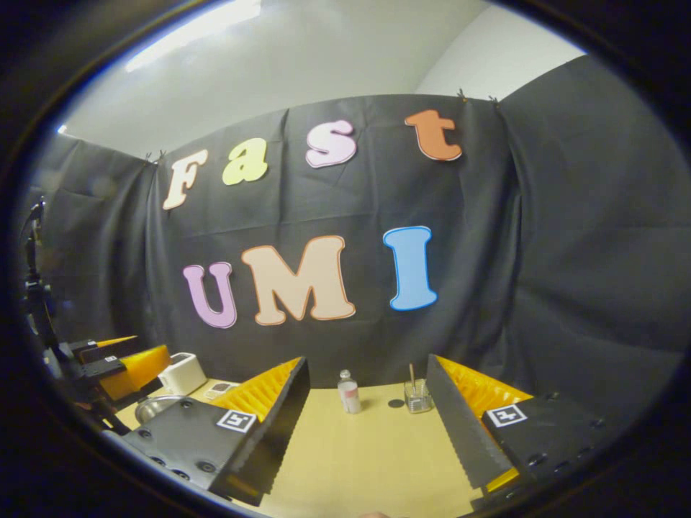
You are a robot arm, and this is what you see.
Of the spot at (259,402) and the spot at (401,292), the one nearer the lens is the spot at (259,402).
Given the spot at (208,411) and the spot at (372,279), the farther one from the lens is the spot at (372,279).
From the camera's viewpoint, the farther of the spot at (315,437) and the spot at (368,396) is the spot at (368,396).
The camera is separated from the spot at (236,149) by 0.83 m.
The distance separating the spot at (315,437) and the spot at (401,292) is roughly 0.60 m.
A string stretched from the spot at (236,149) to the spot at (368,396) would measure 1.25 m.
